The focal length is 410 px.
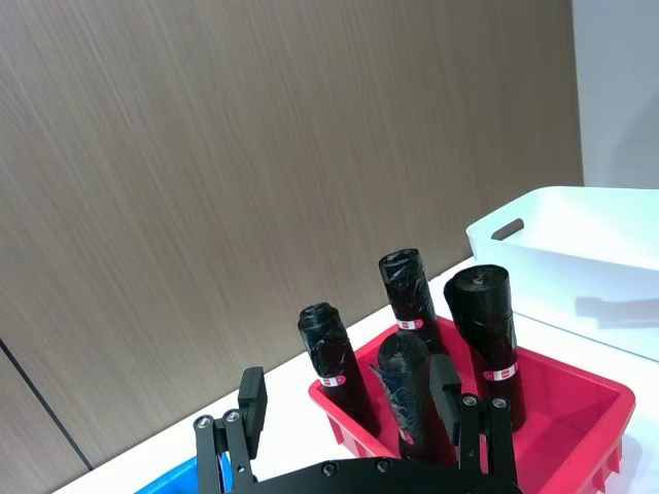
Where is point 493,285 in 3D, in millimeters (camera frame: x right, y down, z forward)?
(135, 37, 336)

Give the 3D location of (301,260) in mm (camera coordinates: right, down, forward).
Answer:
(-44, 28, 596)

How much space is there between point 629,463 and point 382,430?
21.7cm

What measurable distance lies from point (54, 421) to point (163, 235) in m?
0.26

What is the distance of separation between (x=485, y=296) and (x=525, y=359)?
0.328 ft

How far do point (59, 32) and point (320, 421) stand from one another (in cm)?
51.8

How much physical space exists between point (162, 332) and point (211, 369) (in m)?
0.09

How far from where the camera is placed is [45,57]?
0.42m

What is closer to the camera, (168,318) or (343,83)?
(168,318)

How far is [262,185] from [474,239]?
0.30 m

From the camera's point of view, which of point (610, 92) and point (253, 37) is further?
point (610, 92)

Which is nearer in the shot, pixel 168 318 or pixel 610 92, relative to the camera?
pixel 168 318

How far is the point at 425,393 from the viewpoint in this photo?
0.29m

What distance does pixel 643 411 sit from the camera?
1.210ft

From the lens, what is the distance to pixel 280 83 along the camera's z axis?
0.54 meters

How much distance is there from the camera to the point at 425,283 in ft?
1.45

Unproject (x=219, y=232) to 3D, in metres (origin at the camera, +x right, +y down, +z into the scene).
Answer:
(-0.147, -0.013, 0.535)

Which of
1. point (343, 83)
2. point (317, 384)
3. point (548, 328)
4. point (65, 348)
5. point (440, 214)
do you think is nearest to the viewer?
point (317, 384)

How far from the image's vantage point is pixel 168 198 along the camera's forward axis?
49.9 cm

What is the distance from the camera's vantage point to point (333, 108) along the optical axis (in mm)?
574

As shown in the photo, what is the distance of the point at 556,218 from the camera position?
638mm

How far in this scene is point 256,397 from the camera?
0.546 ft

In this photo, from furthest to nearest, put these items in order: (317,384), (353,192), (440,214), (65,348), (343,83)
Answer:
(440,214), (353,192), (343,83), (65,348), (317,384)
